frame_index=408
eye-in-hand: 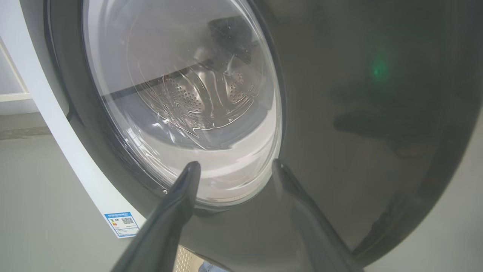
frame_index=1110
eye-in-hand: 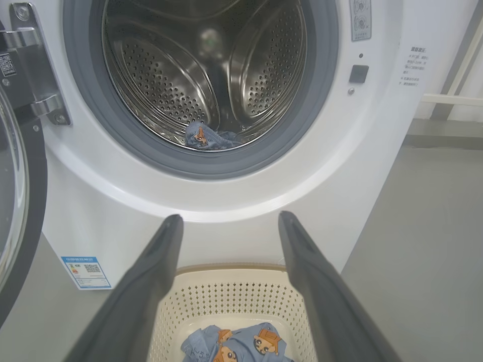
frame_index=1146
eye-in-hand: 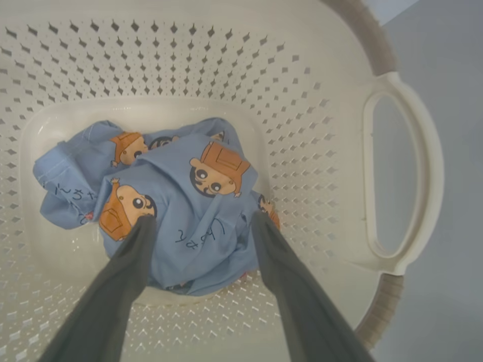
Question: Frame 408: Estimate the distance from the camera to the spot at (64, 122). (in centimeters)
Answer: 32.4

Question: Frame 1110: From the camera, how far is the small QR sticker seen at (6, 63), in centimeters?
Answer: 22.5

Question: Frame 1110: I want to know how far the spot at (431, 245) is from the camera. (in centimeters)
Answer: 66.0

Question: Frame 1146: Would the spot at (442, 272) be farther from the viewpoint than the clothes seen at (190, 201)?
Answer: Yes.

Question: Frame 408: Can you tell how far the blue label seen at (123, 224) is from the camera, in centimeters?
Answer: 47.6

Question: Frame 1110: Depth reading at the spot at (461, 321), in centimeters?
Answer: 49.3

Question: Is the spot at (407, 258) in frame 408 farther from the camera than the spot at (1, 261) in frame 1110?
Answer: Yes.

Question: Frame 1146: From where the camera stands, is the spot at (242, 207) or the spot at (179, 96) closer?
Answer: spot at (242, 207)

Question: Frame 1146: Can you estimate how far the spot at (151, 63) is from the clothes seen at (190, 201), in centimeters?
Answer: 11.3

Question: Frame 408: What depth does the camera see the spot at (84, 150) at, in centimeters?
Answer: 35.7

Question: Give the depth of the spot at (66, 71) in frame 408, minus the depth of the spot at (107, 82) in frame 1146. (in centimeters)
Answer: 6.4

